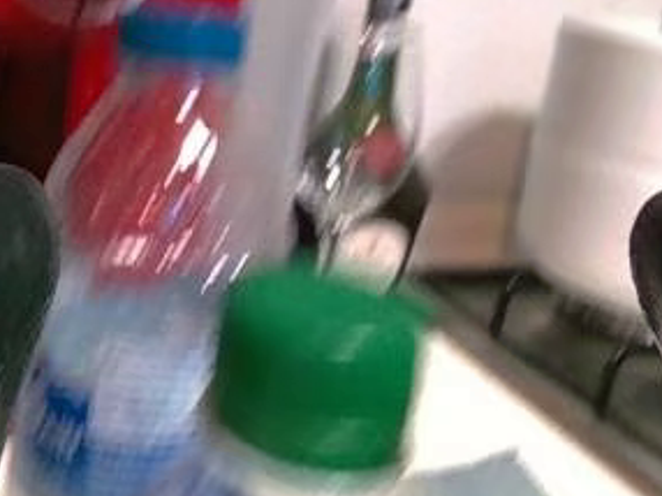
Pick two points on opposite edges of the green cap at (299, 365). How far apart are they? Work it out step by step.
Physical size ≈ 3.1 cm
Edges: (219, 354), (413, 383)
Size in the image = √((413 - 219)² + (383 - 354)²) = 196 px
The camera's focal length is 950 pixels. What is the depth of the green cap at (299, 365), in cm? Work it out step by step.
Depth = focal length × physical size / size in the image = 950 × 3.1 / 196 = 15.0 cm
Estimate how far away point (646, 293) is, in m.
0.097
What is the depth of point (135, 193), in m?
0.213
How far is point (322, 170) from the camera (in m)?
0.589
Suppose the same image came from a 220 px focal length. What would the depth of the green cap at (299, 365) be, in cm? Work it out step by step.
Depth = focal length × physical size / size in the image = 220 × 3.1 / 196 = 3.5 cm
